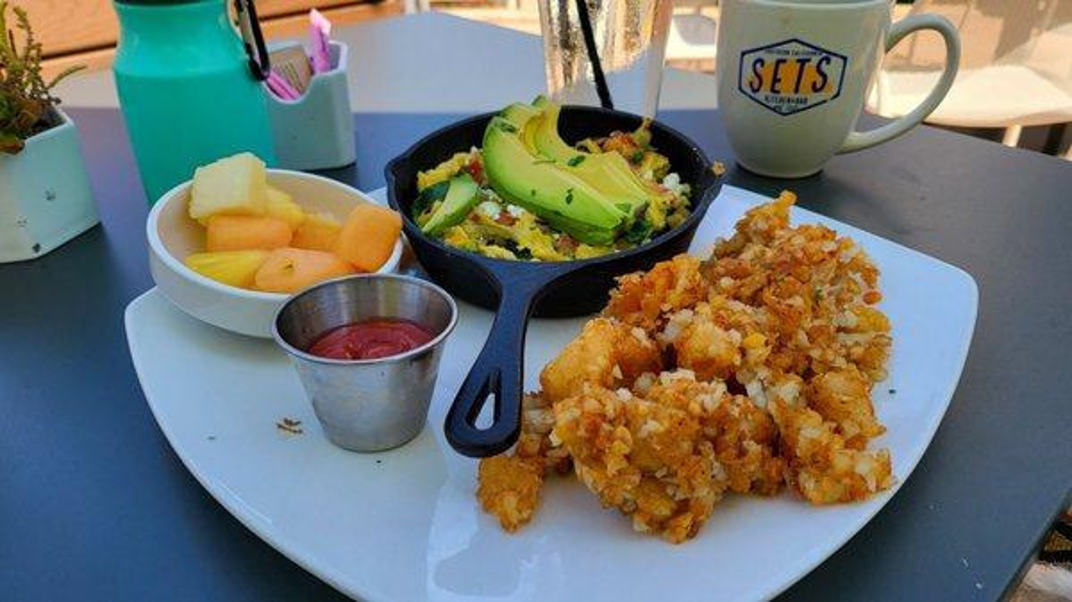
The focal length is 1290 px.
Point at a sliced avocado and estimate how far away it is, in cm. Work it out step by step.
Pixel: (547, 188)
Opposite edges: (485, 142), (615, 236)
Size in pixels = sqrt((615 - 485)**2 + (236 - 142)**2) = 160 px
Real size ~ 7.5 cm
Distance = focal length * real size / size in pixels = 1290 * 7.5 / 160 = 60.5 cm
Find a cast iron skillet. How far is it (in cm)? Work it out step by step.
Pixel: (522, 275)
Opposite edges: (447, 440), (633, 115)
Size in pixels = sqrt((633 - 447)**2 + (440 - 115)**2) = 374 px
Real size ~ 15.7 cm
Distance = focal length * real size / size in pixels = 1290 * 15.7 / 374 = 54.2 cm
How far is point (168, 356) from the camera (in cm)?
52.9
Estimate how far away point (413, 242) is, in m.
0.565
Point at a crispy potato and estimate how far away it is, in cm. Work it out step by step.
Pixel: (601, 359)
Opposite edges: (540, 381), (653, 342)
Size in pixels = sqrt((653 - 540)**2 + (381 - 342)**2) = 120 px
Real size ~ 4.4 cm
Distance = focal length * real size / size in pixels = 1290 * 4.4 / 120 = 47.3 cm
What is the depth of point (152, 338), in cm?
53.9
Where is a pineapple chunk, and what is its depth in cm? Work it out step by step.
Pixel: (229, 265)
Opposite edges: (186, 265), (261, 265)
Size in pixels = 261 - 186 = 75 px
Real size ~ 3.2 cm
Distance = focal length * real size / size in pixels = 1290 * 3.2 / 75 = 55.0 cm
